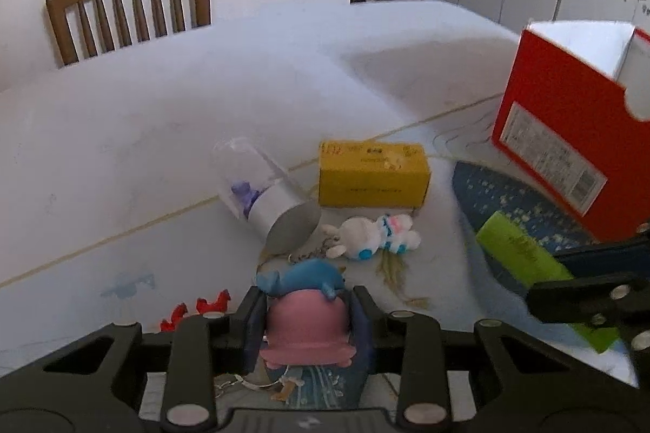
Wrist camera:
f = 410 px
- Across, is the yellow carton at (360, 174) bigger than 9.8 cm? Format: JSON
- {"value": false}
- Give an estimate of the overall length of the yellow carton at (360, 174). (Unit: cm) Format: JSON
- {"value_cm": 6.9}
